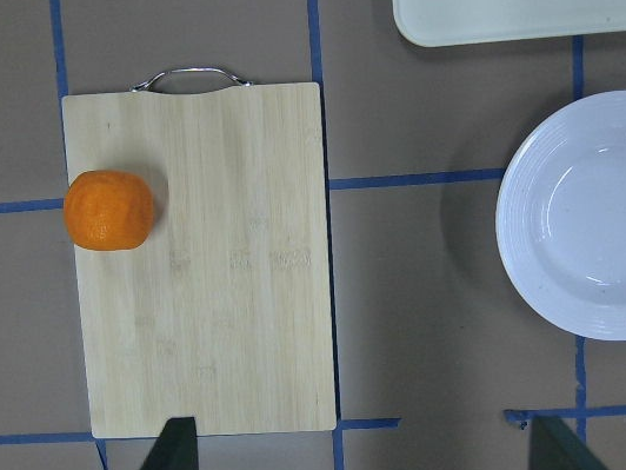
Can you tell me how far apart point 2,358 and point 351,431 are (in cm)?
35.6

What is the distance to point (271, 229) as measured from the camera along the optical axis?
515 millimetres

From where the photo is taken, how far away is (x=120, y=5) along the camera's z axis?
510 millimetres

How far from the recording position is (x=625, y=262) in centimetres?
51.1

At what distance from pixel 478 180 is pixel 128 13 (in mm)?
363

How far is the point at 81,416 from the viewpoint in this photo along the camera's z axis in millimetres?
551

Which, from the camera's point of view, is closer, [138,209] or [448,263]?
[138,209]

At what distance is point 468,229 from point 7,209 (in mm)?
447

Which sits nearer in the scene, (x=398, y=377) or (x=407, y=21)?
(x=407, y=21)

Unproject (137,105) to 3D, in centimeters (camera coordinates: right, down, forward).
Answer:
(-16.4, -12.1, 51.1)

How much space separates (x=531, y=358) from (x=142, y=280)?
38.4cm

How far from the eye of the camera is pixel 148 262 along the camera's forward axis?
0.523 metres

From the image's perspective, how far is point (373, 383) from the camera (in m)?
0.538

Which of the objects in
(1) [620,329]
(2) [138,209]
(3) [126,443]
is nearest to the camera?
(2) [138,209]

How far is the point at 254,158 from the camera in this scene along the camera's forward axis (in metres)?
0.510

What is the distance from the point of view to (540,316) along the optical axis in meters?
0.527

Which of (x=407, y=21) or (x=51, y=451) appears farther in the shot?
(x=51, y=451)

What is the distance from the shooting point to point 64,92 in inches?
20.45

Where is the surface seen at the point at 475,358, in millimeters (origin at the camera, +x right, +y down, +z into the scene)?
(159, 121, 532)

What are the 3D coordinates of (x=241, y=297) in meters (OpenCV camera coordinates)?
(-0.068, 0.060, 0.522)

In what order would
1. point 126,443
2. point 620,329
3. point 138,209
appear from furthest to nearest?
point 126,443, point 620,329, point 138,209

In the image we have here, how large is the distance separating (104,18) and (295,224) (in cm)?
26.4

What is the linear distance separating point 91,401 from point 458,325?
368mm
